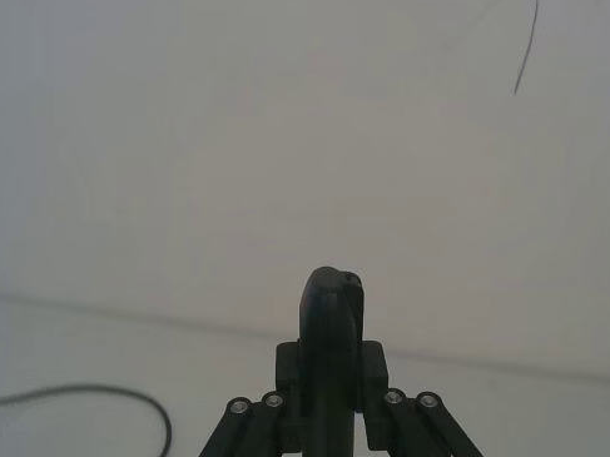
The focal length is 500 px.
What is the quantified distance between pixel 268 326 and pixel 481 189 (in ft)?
0.988

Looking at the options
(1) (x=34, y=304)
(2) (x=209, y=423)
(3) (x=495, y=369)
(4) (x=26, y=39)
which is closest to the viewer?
(2) (x=209, y=423)

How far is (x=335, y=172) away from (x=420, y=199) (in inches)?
3.90

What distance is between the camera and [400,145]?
53.8 centimetres

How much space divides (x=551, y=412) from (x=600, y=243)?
7.26 inches

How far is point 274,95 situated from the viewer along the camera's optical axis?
553 mm

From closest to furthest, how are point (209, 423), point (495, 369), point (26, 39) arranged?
1. point (209, 423)
2. point (495, 369)
3. point (26, 39)

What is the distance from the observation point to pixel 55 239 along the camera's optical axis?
0.673m

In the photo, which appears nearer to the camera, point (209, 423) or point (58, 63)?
point (209, 423)

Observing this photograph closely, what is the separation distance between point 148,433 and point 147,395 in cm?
6.0

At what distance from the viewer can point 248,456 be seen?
0.410 feet

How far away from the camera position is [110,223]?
64.6 centimetres

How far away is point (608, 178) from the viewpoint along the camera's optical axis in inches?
19.61

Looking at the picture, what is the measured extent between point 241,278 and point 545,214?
358 mm

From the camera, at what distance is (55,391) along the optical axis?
1.600 ft

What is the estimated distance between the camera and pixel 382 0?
50.5 cm

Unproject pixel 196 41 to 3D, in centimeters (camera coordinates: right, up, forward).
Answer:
(-12.0, 20.5, 55.6)

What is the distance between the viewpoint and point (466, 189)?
0.535 metres

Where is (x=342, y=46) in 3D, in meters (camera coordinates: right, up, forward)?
(0.039, 0.189, 0.525)

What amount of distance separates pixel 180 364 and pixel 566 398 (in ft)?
1.330

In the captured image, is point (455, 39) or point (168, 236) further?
point (168, 236)

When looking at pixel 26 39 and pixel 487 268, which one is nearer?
pixel 487 268

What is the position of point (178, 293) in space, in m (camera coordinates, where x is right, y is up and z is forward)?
(-0.166, -0.086, 0.648)
